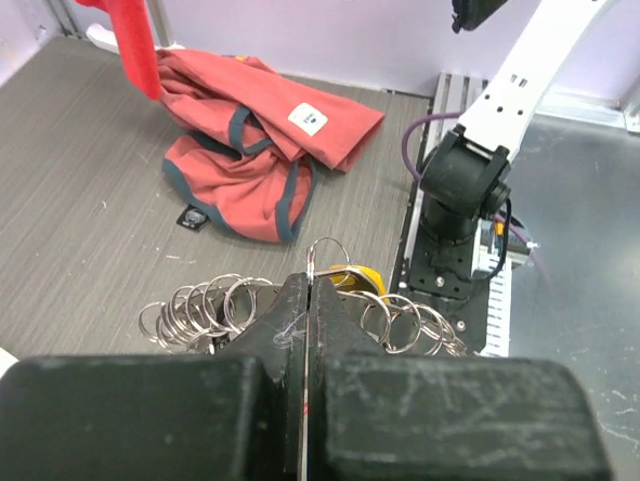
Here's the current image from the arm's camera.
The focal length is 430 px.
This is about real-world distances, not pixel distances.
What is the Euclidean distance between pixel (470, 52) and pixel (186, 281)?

54.5 centimetres

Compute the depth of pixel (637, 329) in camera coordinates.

47.0 centimetres

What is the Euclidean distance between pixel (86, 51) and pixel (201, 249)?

50.3 centimetres

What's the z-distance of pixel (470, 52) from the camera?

66.0 centimetres

